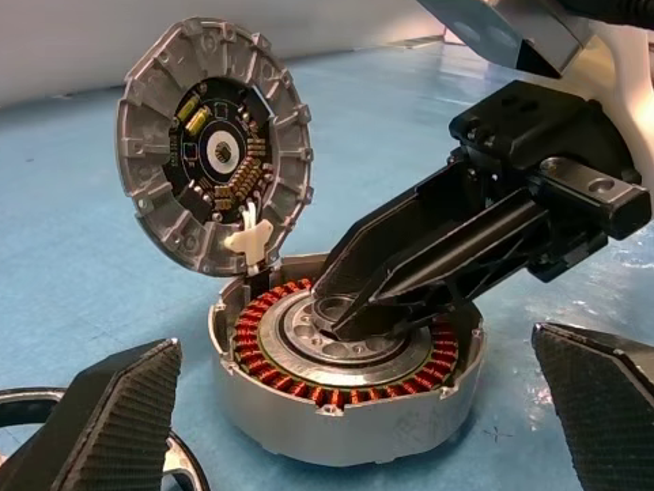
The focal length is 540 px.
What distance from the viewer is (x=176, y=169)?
0.187m

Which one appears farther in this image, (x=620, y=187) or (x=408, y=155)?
(x=408, y=155)

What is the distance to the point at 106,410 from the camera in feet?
0.234

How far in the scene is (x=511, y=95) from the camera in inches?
7.35

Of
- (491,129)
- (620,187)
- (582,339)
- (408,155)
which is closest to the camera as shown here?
(582,339)

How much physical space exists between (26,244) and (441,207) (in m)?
0.220

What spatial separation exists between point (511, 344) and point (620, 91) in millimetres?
111

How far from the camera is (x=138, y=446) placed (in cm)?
7.9

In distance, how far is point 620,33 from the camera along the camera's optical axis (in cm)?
15.4

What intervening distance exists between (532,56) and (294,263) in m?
0.115

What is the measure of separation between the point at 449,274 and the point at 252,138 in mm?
99

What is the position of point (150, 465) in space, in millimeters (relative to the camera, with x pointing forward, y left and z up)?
(84, 29, -36)

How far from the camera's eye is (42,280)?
25.3 centimetres

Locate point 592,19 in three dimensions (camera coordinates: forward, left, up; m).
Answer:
(0.150, -0.071, 0.061)

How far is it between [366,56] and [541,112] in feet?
2.218

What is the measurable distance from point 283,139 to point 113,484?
0.567 ft

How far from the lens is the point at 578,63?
0.552 ft

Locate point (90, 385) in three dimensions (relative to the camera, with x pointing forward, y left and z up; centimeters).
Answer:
(7.6, 3.5, -2.1)

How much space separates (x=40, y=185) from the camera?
34.8 centimetres

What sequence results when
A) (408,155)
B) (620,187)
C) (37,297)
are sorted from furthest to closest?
(408,155), (37,297), (620,187)

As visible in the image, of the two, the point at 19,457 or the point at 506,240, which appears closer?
the point at 19,457

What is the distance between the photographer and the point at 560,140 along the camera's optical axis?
167 mm
